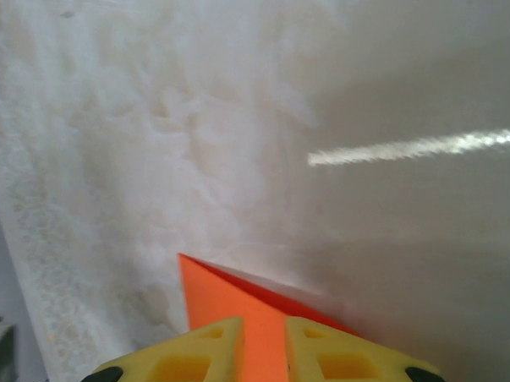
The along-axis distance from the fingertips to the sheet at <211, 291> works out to 4.1 centimeters.
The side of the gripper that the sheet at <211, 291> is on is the left.
